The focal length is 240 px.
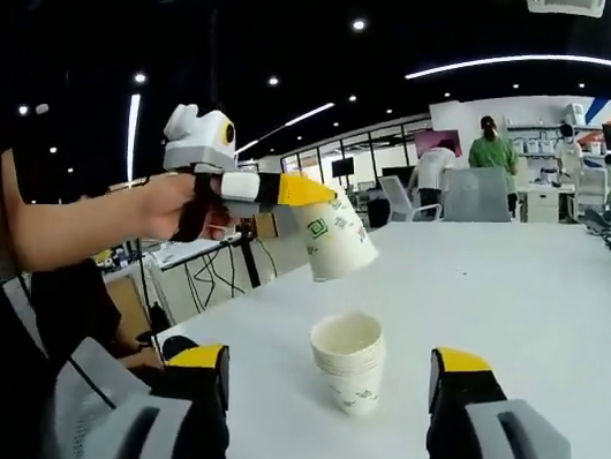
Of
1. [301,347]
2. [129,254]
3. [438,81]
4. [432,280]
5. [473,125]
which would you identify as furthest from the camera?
[473,125]

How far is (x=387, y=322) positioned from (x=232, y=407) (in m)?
0.298

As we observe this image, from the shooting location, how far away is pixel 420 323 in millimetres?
364

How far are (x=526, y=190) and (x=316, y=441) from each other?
9.333ft

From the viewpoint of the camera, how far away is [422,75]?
2782mm

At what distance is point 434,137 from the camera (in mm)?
2556

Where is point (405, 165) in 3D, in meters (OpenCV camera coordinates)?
(2.184, -1.434, 4.940)

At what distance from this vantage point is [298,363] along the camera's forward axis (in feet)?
1.110

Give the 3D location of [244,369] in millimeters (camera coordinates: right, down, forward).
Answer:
(-103, 226, 341)

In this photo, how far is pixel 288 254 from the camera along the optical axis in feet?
12.442

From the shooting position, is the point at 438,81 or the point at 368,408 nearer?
the point at 368,408

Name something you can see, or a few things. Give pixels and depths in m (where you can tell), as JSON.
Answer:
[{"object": "held cup", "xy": [337, 239], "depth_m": 0.213}, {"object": "white table", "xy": [534, 307]}]

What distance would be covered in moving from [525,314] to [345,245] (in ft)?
1.208

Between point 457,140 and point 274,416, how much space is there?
10.474ft

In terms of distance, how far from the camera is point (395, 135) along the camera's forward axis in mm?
5039

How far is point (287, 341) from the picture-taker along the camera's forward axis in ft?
1.325

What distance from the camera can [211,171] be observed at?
8.26 inches

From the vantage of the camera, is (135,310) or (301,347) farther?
(135,310)
